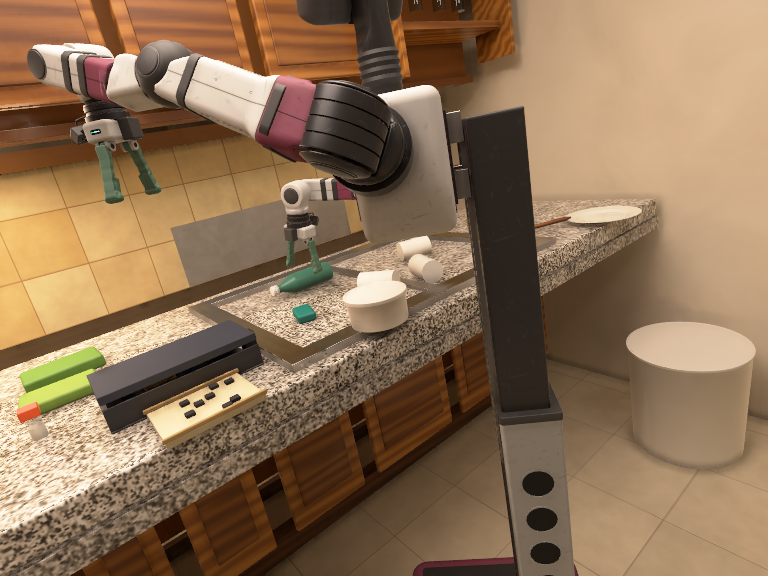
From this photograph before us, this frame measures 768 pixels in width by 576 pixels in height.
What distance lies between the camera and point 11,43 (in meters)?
1.16

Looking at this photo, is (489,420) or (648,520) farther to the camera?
(489,420)

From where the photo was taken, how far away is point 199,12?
1.42m

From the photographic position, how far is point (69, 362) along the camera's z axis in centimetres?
121.6

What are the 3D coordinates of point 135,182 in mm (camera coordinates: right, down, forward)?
(-919, -390, 1715)

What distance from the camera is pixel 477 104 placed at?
2432 millimetres

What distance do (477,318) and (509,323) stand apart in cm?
53.1

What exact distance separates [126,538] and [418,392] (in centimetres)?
124.9

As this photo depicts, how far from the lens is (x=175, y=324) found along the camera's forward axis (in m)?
1.48

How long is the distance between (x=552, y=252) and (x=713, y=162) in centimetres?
81.8

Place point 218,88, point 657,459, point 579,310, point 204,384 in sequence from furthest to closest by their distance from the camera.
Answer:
point 579,310 > point 657,459 > point 204,384 > point 218,88

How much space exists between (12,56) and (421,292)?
119.9 centimetres

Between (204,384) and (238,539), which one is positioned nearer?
(204,384)

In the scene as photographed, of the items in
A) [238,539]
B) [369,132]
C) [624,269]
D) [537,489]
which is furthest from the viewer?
[624,269]

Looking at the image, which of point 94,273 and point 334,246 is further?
point 334,246

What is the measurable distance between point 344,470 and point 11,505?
43.83 inches

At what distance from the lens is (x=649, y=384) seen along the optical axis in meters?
1.71

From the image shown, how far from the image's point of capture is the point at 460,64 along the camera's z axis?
2297mm

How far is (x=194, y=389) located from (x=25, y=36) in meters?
1.02

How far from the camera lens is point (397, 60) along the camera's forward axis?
0.70 meters

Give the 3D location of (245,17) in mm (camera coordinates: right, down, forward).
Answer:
(-487, -952, 1631)

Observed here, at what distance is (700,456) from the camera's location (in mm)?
1681

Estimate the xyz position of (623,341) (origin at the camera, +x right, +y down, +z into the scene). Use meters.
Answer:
(1.158, 0.259, 2.242)
